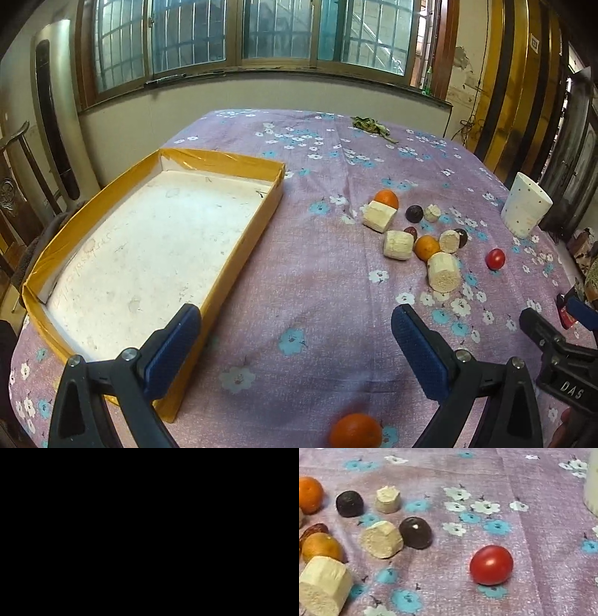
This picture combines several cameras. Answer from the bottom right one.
The width across the red tomato seen at column 492, row 566 works out to 0.032 m.
